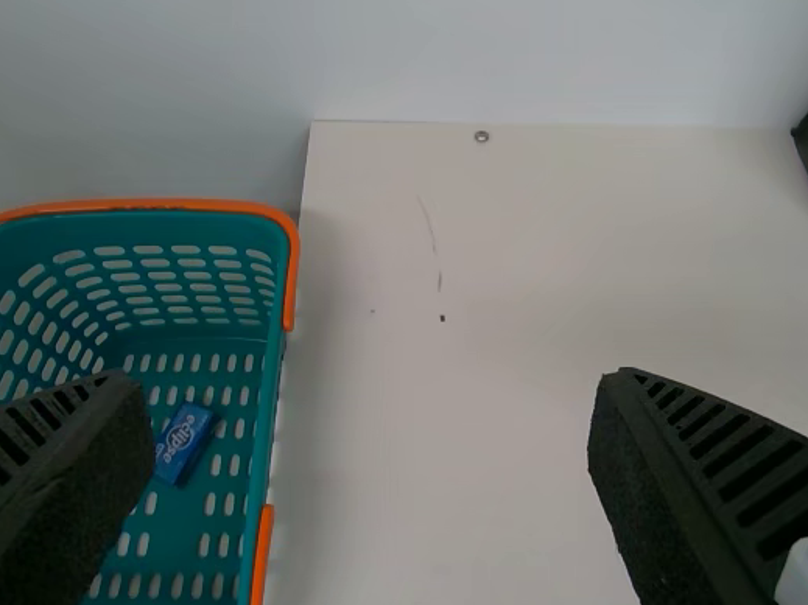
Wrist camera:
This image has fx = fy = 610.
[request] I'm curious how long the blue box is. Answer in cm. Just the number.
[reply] 7.3
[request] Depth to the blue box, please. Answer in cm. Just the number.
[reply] 57.7
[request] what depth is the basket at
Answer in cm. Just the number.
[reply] 59.0
